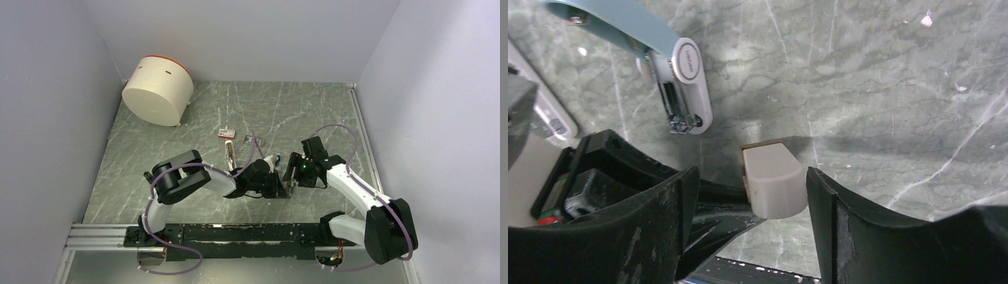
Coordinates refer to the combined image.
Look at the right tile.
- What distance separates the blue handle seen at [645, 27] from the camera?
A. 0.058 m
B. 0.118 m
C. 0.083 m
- B
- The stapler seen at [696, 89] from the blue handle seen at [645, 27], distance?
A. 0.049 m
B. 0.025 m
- A
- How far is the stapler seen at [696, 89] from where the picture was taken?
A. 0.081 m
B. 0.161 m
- B
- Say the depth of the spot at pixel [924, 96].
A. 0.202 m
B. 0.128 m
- B
